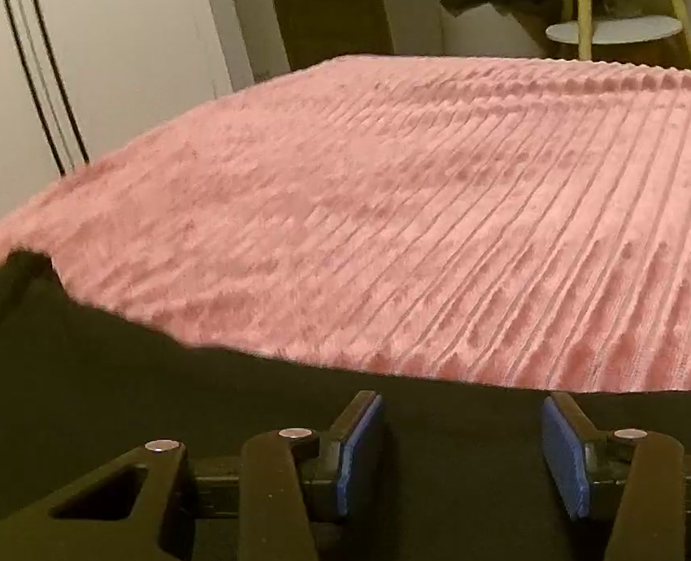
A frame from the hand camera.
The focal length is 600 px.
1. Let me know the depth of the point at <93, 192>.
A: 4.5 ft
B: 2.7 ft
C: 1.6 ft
C
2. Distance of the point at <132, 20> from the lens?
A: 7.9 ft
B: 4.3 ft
B
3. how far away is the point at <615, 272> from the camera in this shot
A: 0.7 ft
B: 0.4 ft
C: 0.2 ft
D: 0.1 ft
A
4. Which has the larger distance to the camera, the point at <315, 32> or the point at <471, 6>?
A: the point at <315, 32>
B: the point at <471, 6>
A
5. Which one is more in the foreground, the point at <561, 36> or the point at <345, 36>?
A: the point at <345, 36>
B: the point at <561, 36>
B
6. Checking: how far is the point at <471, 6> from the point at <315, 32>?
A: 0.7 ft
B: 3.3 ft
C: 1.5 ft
B
